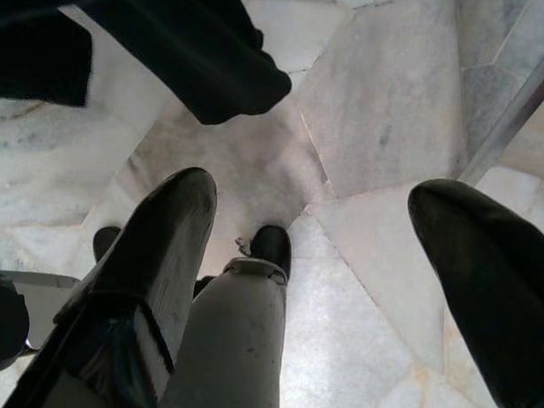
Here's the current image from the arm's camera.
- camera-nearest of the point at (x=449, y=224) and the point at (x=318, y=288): The point at (x=449, y=224)
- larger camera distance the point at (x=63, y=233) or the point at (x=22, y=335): The point at (x=63, y=233)
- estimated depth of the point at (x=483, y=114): 60.7 centimetres
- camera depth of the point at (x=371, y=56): 61.6 centimetres
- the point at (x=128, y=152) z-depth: 64.4 centimetres
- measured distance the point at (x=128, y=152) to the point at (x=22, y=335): 37.2 centimetres
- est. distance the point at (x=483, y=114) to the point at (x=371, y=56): 21.5 centimetres
